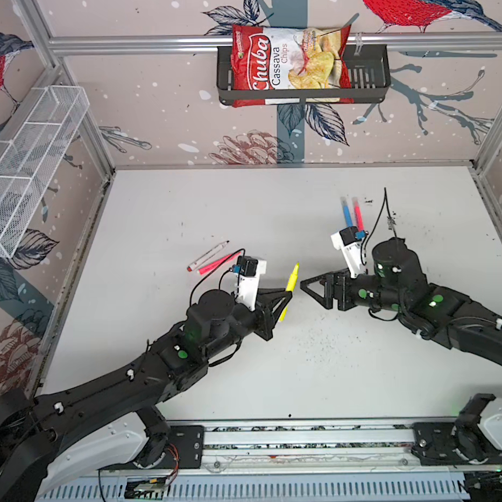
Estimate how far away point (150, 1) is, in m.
0.907
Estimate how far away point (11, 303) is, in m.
0.838
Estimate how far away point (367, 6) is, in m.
0.916
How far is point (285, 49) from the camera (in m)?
0.874
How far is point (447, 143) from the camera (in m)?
1.227
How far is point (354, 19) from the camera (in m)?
0.942
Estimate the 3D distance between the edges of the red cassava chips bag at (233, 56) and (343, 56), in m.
0.250
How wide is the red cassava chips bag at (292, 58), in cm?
13.3
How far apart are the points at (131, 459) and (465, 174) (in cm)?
113.4
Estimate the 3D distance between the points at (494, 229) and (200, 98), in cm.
89.8
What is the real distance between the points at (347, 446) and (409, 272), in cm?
40.4
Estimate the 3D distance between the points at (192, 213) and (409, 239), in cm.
60.4
